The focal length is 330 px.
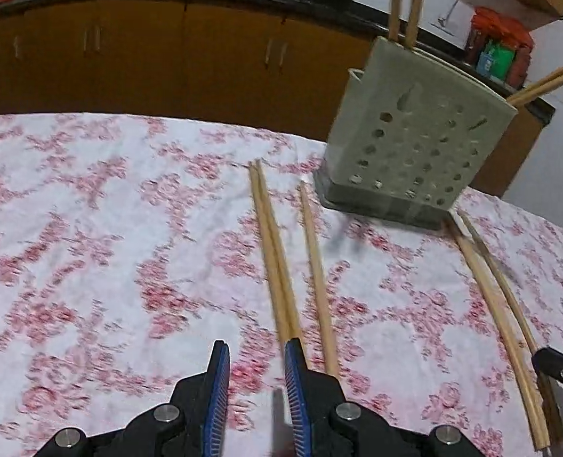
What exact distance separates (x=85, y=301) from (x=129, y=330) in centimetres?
3.1

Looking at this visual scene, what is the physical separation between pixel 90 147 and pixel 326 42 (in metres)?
1.191

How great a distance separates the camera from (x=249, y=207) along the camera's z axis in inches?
9.54

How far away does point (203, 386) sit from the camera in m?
0.081

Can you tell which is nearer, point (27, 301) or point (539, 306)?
point (27, 301)

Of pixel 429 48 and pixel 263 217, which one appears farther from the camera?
pixel 429 48

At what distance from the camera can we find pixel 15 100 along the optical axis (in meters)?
1.101

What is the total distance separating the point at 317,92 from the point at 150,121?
1.143m

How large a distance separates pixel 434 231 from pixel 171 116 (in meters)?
1.297

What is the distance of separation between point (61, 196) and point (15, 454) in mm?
178

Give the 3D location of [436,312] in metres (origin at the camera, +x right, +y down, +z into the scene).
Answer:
(0.112, 0.057, 0.213)

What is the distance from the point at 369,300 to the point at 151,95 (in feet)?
4.424

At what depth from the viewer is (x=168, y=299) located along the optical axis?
16.7cm

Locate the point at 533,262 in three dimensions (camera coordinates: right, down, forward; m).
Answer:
(0.326, 0.031, 0.330)

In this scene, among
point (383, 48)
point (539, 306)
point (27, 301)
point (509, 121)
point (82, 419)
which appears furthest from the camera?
point (539, 306)

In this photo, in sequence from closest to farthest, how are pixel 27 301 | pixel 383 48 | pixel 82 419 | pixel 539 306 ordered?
pixel 82 419
pixel 27 301
pixel 383 48
pixel 539 306

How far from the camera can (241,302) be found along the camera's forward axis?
178 mm

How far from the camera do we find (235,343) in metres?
0.158

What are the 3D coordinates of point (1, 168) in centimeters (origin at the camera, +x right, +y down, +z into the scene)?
(-24.3, -6.3, 20.9)

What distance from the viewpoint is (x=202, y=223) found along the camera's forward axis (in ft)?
0.714

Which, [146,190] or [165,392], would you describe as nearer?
[165,392]

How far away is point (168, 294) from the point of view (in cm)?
16.9

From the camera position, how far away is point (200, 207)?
229 mm
